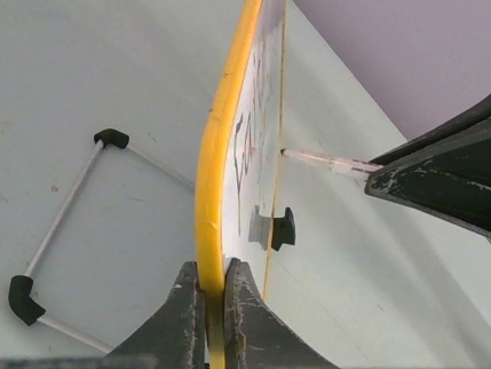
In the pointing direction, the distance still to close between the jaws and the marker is 0.120 m.
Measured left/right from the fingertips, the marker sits 0.079 m to the right.
